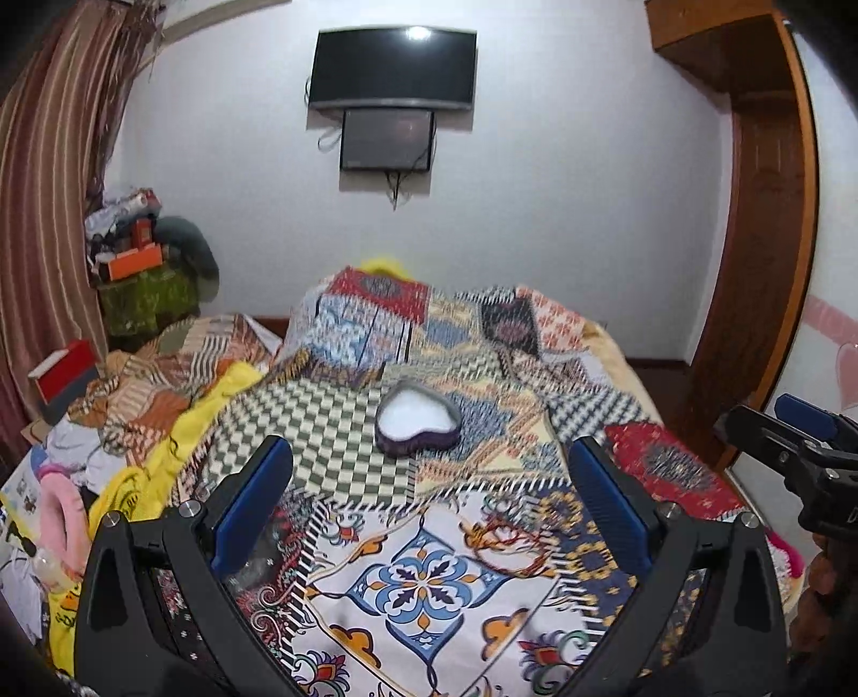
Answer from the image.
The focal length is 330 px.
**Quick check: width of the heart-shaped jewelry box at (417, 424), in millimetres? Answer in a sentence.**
In reality, the heart-shaped jewelry box at (417, 424) is 102 millimetres wide.

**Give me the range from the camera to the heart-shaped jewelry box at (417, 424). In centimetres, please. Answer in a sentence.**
The depth of the heart-shaped jewelry box at (417, 424) is 37.5 centimetres.

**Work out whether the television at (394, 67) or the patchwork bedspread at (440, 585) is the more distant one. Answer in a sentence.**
Between the television at (394, 67) and the patchwork bedspread at (440, 585), the one lying at greater depth is the television.

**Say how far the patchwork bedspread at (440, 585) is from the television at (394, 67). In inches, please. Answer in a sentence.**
From the patchwork bedspread at (440, 585) to the television at (394, 67) it is 64.9 inches.

